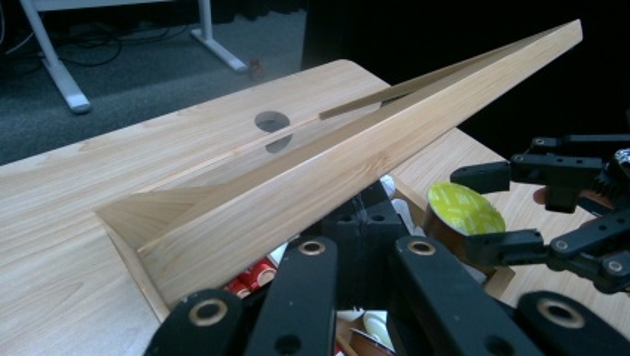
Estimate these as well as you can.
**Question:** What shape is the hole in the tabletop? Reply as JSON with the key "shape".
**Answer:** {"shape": "round"}

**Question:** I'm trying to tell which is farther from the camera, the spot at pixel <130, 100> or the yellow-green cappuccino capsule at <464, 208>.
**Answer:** The spot at pixel <130, 100>.

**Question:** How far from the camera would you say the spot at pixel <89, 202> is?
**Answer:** 32.3 cm.

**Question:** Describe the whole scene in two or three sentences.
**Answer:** A pale tabletop has an open compartment with a long tilted panel raised above it, and several small items sit inside. Black robot gripper parts reach in from the bottom and the right, near a round item with a yellow-green top. Behind the table are a dark floor, some cables and white furniture legs.

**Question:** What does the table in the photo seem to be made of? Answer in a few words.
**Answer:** Light-coloured wood

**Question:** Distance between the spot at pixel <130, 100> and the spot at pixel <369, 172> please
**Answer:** 167.1 cm.

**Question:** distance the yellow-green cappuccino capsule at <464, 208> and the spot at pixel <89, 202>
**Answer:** 34.3 cm.

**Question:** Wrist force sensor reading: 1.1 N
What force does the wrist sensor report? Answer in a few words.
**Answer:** 1.1 N

